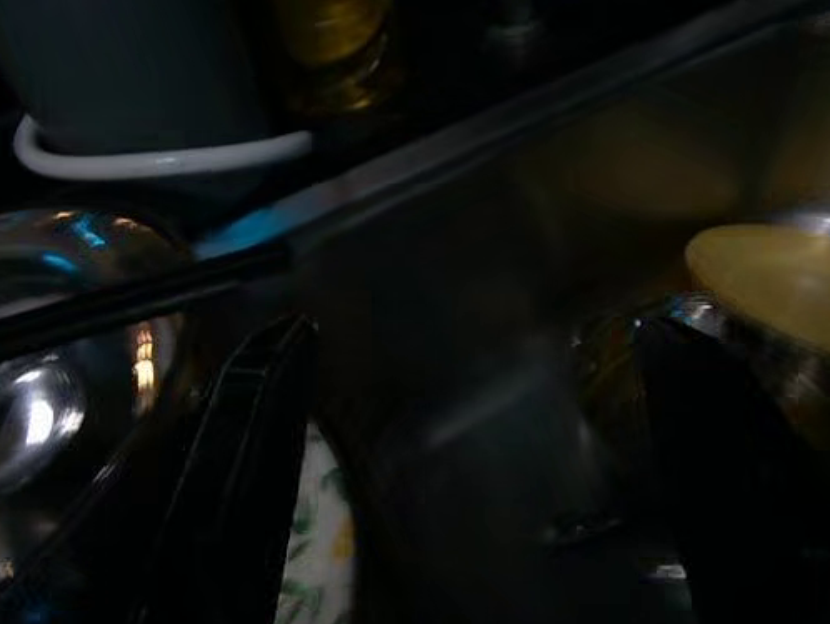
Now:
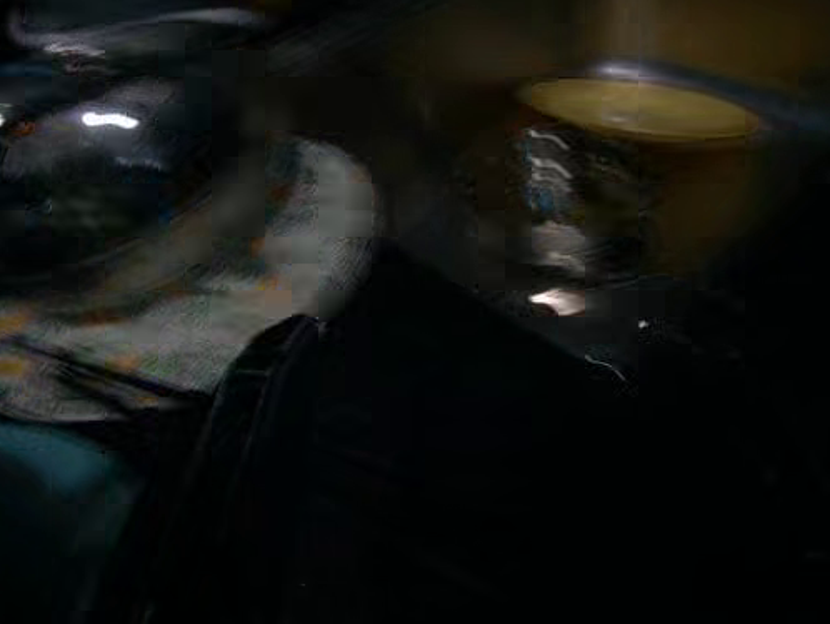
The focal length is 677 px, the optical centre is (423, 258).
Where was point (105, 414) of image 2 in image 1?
out of view
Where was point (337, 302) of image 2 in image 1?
out of view
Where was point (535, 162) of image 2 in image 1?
hidden
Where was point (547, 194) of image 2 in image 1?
hidden
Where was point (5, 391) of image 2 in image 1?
out of view
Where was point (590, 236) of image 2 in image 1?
hidden
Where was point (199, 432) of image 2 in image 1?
on the gripper
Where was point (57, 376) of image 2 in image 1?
out of view
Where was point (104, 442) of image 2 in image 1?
out of view
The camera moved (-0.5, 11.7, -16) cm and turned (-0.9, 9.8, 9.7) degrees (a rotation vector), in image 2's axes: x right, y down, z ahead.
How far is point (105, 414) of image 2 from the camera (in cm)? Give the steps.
Match in image 1: out of view, so can't triangulate
Depth ≈ 25.5 cm
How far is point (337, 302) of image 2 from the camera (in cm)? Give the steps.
Match in image 1: out of view, so can't triangulate
Depth ≈ 28.5 cm
